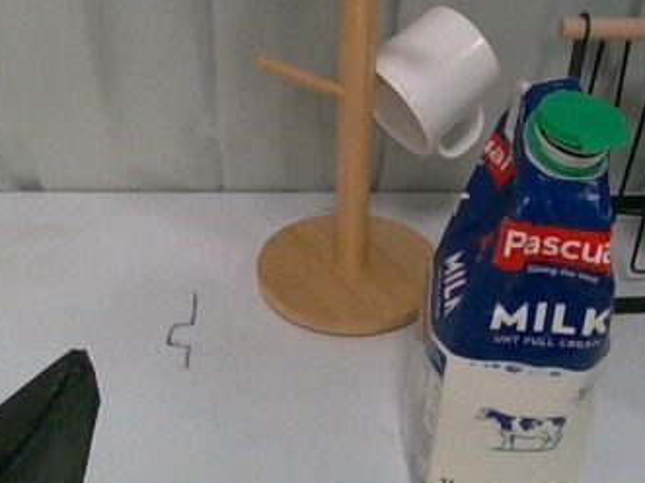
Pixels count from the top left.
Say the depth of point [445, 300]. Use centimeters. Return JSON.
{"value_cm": 32.2}
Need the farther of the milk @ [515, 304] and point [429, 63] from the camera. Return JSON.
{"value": "point [429, 63]"}
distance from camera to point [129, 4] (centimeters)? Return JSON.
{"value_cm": 51.4}
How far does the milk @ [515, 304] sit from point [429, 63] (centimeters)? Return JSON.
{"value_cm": 20.6}
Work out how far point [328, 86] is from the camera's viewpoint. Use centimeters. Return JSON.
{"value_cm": 44.2}
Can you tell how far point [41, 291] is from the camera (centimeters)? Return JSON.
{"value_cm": 52.6}
